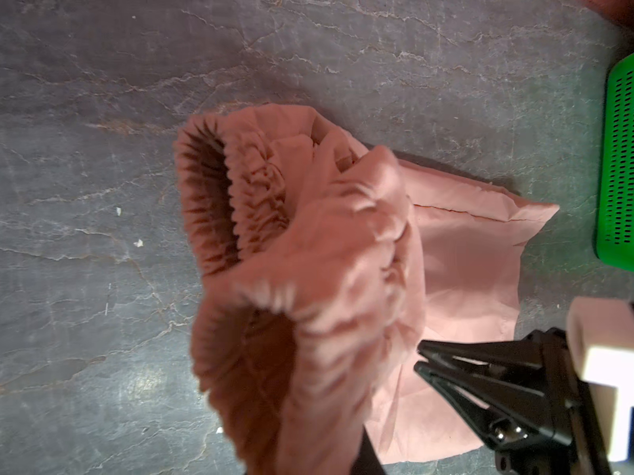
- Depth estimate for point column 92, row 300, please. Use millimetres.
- Estimated at 219mm.
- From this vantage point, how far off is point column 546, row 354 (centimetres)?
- Its depth is about 19.0cm.
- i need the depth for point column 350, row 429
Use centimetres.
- Maybe 6.9cm.
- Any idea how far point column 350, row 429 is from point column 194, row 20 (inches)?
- It's about 11.9in.
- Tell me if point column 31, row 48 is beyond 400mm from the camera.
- no
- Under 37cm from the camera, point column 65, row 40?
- yes
